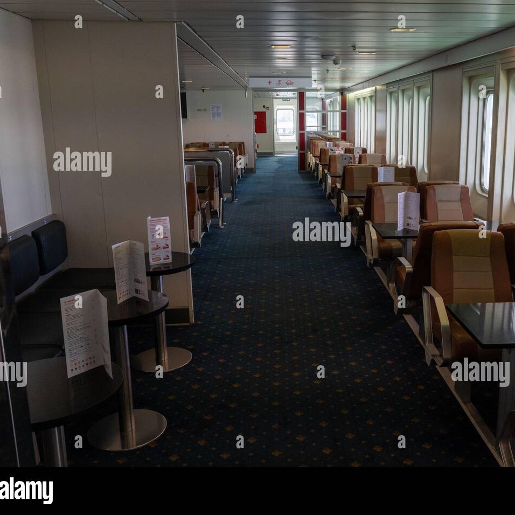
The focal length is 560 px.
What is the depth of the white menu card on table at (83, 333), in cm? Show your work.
Edge pixels: (83, 292), (88, 370)
Physical size: about 33.3 cm
Size in pixels = sqrt((88 - 83)^2 + (370 - 292)^2) = 78 px
Depth = focal length * physical size / size in pixels = 560 * 33.3 / 78 = 239.1 cm
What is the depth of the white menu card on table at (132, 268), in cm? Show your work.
Edge pixels: (126, 240), (132, 297)
Physical size: about 35.0 cm
Size in pixels = sqrt((132 - 126)^2 + (297 - 240)^2) = 57 px
Depth = focal length * physical size / size in pixels = 560 * 35.0 / 57 = 343.9 cm
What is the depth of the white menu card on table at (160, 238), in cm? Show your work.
Edge pixels: (157, 217), (160, 264)
Physical size: about 35.4 cm
Size in pixels = sqrt((160 - 157)^2 + (264 - 217)^2) = 47 px
Depth = focal length * physical size / size in pixels = 560 * 35.4 / 47 = 421.8 cm
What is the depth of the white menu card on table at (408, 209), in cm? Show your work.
Edge pixels: (409, 191), (408, 229)
Physical size: about 36.2 cm
Size in pixels = sqrt((409 - 408)^2 + (229 - 191)^2) = 38 px
Depth = focal length * physical size / size in pixels = 560 * 36.2 / 38 = 533.5 cm
